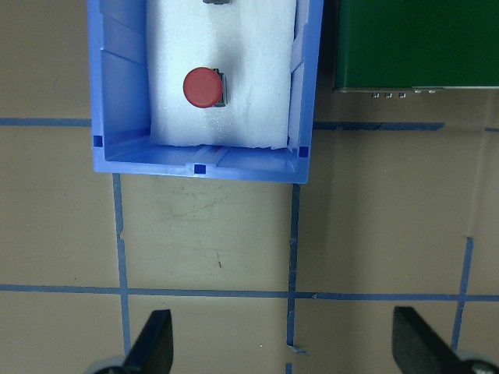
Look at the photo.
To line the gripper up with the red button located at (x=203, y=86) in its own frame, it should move 60 mm left and 132 mm up.
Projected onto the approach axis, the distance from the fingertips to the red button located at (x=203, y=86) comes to 200 mm.
